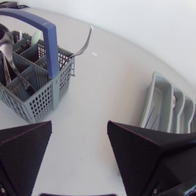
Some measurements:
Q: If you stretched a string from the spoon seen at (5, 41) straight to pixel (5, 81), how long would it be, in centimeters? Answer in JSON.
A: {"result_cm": 18.0}
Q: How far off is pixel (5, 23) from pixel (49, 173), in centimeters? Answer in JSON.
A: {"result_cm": 79.3}
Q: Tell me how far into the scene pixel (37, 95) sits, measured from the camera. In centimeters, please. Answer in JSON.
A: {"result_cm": 18.0}
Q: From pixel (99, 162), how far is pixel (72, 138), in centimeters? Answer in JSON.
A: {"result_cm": 8.2}
